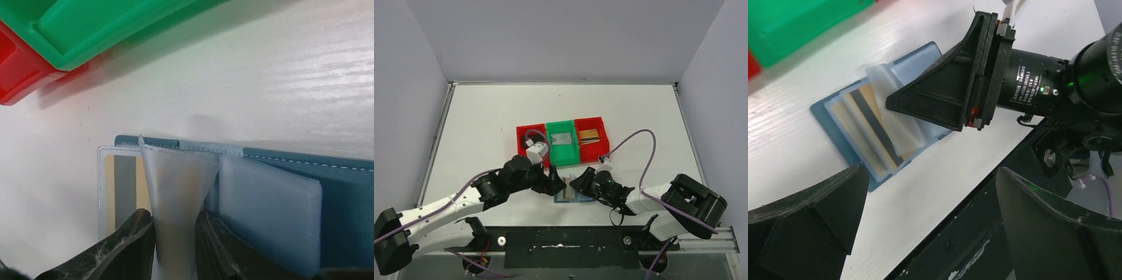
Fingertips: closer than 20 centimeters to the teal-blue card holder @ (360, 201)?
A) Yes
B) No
A) Yes
